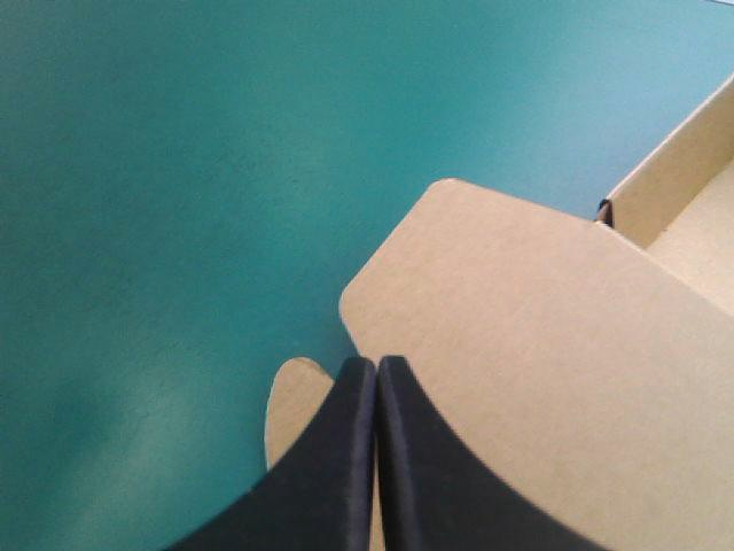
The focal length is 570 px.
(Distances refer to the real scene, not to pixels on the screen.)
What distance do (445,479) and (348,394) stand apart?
0.029 m

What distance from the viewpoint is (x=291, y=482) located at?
0.074m

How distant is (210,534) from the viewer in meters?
0.062

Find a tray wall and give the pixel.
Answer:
(677, 172)

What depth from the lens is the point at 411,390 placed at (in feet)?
0.333

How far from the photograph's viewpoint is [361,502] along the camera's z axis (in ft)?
0.231

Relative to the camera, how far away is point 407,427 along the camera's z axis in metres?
0.089

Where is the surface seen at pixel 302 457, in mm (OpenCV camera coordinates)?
(-9, 30, 81)

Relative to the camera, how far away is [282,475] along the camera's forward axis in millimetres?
76

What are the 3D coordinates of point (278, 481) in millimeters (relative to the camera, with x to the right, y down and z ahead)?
(-12, 31, 75)

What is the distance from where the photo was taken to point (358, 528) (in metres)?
0.063

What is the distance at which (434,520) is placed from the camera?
65 millimetres
